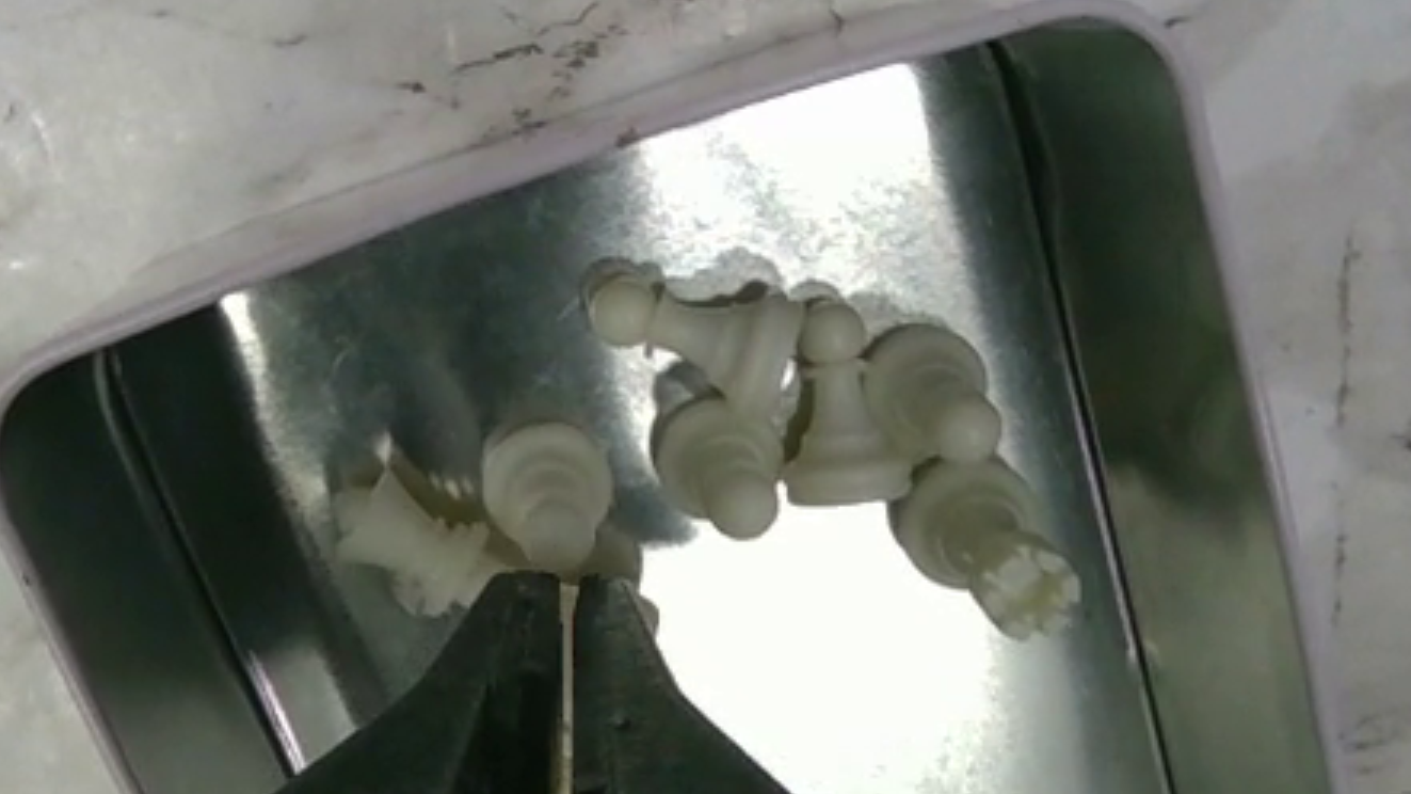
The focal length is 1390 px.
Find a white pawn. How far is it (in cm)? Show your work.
Location: (849, 469)
Endpoints: (847, 305), (847, 504)
Span in the image = 504 − 305 = 199 px
Real span ≈ 2.4 cm
Depth = focal length × real span / span in the image = 1390 × 2.4 / 199 = 16.8 cm
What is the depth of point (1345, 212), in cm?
17.9
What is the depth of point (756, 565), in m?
0.185
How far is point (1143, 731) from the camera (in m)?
0.195
